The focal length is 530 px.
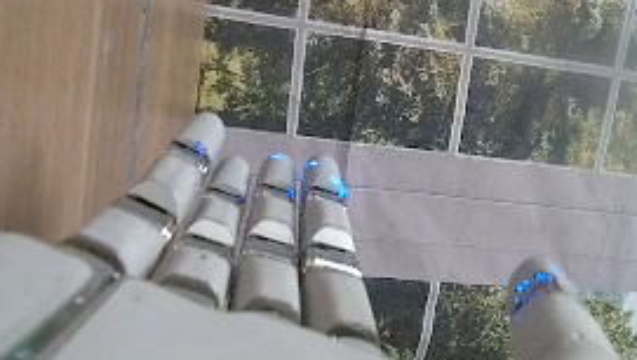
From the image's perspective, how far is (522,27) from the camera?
0.611m

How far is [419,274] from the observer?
2.142 feet

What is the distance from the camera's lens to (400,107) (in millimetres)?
614

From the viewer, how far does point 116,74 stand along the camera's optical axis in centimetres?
28.6

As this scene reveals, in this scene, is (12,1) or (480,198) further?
(480,198)

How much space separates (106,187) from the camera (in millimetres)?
294

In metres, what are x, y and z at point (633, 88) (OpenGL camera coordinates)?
(0.396, 0.106, -0.636)

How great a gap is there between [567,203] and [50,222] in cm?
61.2

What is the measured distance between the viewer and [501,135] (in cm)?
63.2

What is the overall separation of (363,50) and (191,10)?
20.3cm

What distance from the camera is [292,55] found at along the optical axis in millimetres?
595

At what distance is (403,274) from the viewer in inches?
25.61

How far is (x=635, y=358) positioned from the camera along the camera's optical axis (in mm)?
713

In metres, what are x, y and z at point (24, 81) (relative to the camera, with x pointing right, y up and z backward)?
(-0.098, 0.030, -0.184)

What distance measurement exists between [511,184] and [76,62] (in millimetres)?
542

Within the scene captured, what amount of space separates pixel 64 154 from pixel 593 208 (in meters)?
0.637

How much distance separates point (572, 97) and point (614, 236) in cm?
18.6

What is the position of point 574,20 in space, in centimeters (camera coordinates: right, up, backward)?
(30.9, 17.7, -61.5)

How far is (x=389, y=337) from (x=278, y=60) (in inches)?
13.63
